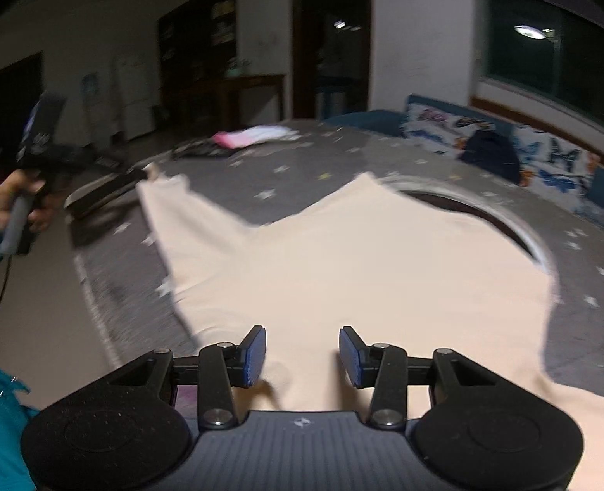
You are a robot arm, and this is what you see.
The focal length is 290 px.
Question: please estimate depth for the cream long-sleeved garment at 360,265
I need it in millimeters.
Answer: 257mm.

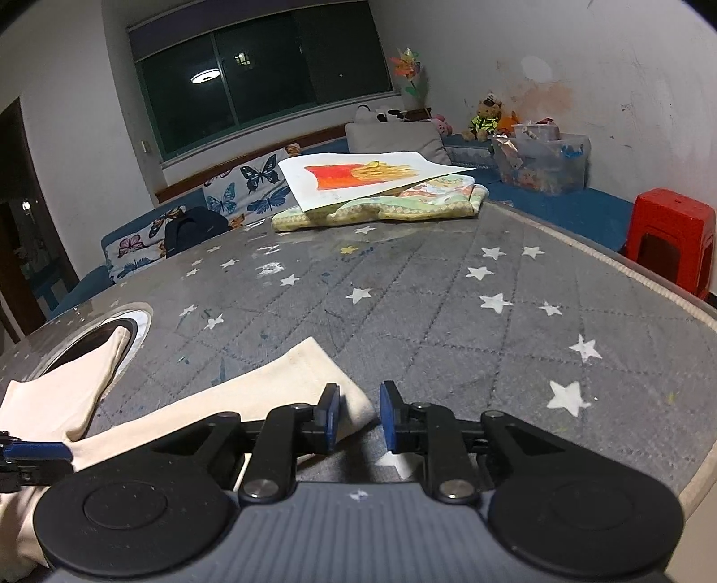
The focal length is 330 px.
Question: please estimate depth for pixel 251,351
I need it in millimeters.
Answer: 247mm.

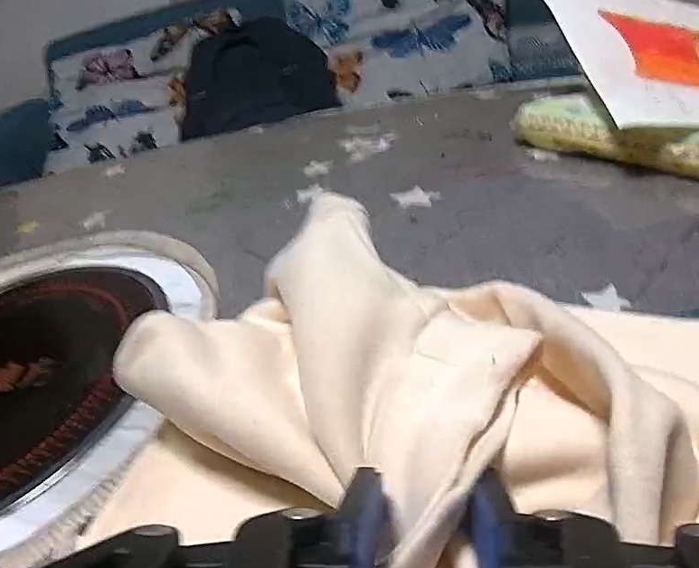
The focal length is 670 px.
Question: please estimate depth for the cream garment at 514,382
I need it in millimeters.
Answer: 161mm.

